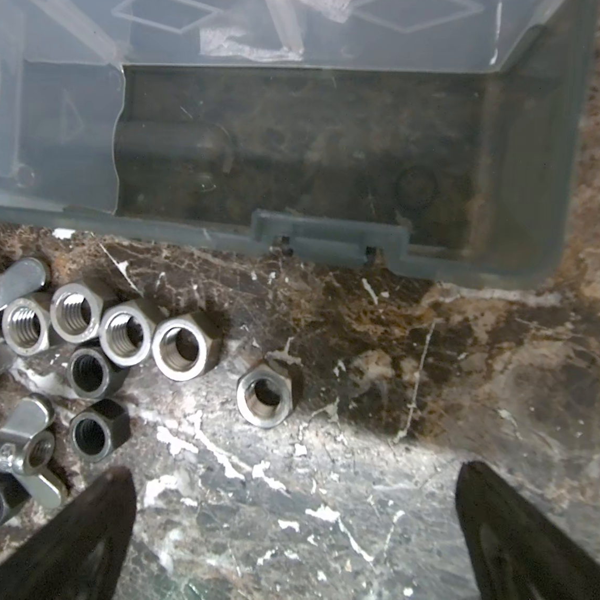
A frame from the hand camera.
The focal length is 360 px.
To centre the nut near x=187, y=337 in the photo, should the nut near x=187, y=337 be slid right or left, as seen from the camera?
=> right
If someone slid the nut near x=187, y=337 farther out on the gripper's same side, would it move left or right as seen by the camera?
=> left
